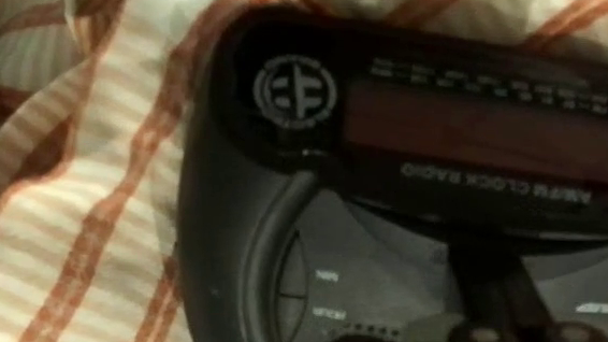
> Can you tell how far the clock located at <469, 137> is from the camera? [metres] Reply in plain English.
Estimated at 0.182m.
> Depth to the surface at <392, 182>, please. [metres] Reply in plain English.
I'd say 0.176m.
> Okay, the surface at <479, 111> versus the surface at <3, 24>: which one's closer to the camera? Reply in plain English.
The surface at <479, 111>, I think.
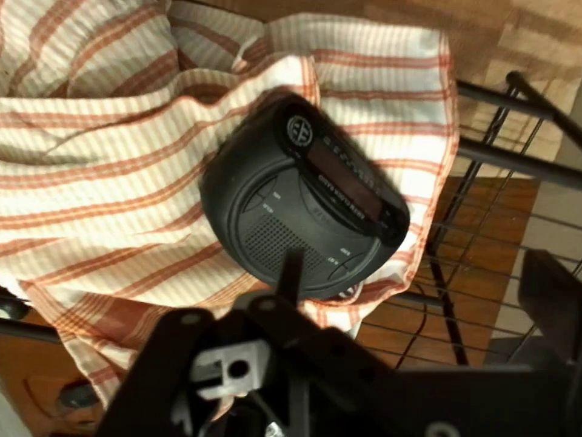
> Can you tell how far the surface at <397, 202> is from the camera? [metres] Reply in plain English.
Estimated at 0.321m.
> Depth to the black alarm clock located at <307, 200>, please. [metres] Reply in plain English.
I'd say 0.280m.
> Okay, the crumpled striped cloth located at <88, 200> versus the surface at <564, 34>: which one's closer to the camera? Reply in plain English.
The crumpled striped cloth located at <88, 200>, I think.
